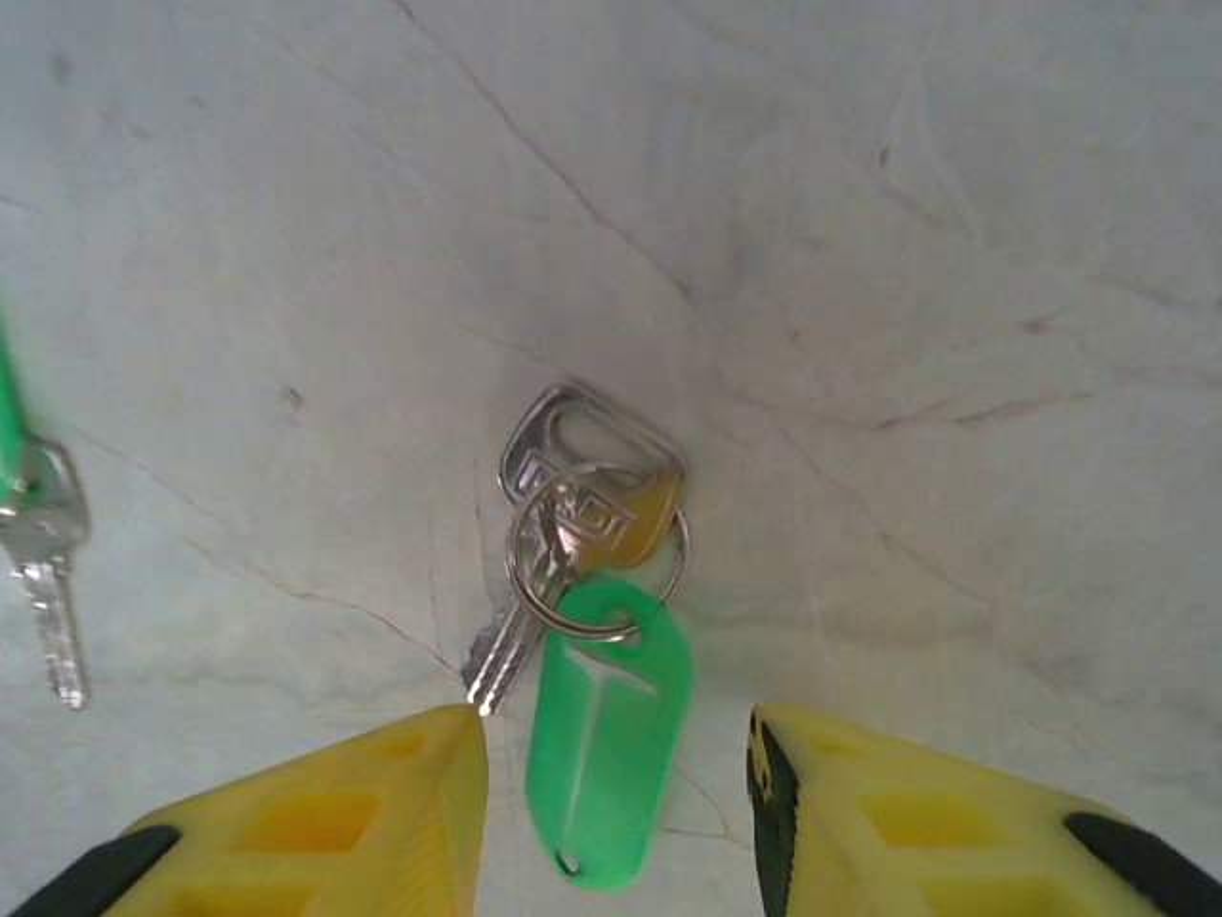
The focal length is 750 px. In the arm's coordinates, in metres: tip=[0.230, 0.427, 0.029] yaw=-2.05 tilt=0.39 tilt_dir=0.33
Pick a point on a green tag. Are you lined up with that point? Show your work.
Green tag: pixel (613, 698)
Going straight down, the gripper lands at: (627, 718)
Gap right in the image ≈ -0.002 m
Gap up in the image ≈ 0.002 m
Image right, in the arm's axes = (cos(yaw), sin(yaw)) = (cos(-2.05), sin(-2.05)) = (-0.461, -0.887)
Image up, in the arm's axes = (-sin(yaw), cos(yaw)) = (0.887, -0.461)
Move = gap right × image right + gap up × image up = -0.002 × (-0.461, -0.887) + 0.002 × (0.887, -0.461) = (0.003, 0.001) m
New position = tip + move = (0.230, 0.427) + (0.003, 0.001) = (0.233, 0.428) m
Distance to move = √(0.003² + 0.001²) = 0.003 m
Lined up (within 0.02 m)? 0.003 < 0.02, so yes
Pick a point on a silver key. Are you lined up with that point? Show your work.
Silver key: pixel (44, 524)
Going straight down, the gripper lands at: (627, 718)
Gap right in the image ≈ -0.111 m
Gap up in the image ≈ 0.017 m
Image right, in the arm's axes = (cos(yaw), sin(yaw)) = (cos(-2.05), sin(-2.05)) = (-0.461, -0.887)
Image up, in the arm's axes = (-sin(yaw), cos(yaw)) = (0.887, -0.461)
Move = gap right × image right + gap up × image up = -0.111 × (-0.461, -0.887) + 0.017 × (0.887, -0.461) = (0.066, 0.091) m
New position = tip + move = (0.230, 0.427) + (0.066, 0.091) = (0.296, 0.518) m
Distance to move = √(0.066² + 0.091²) = 0.112 m
Lined up (within 0.02 m)? 0.112 ≥ 0.02, so no
